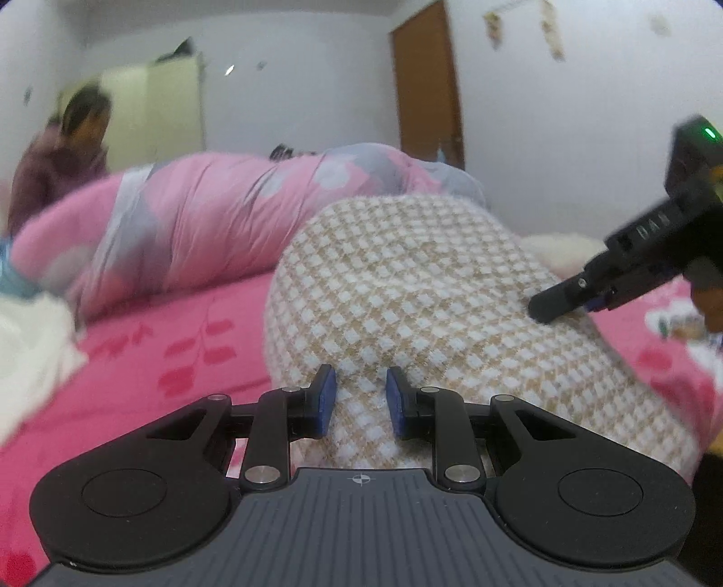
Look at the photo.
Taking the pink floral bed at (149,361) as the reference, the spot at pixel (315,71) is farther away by 1835 millimeters.
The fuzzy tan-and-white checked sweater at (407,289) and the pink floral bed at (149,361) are 383 millimeters apart.
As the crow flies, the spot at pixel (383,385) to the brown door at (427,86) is 2514 millimeters.
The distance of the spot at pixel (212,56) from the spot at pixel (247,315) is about 2482 millimeters.
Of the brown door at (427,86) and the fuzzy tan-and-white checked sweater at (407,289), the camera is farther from the brown door.
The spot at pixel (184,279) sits 593 millimeters from the camera.
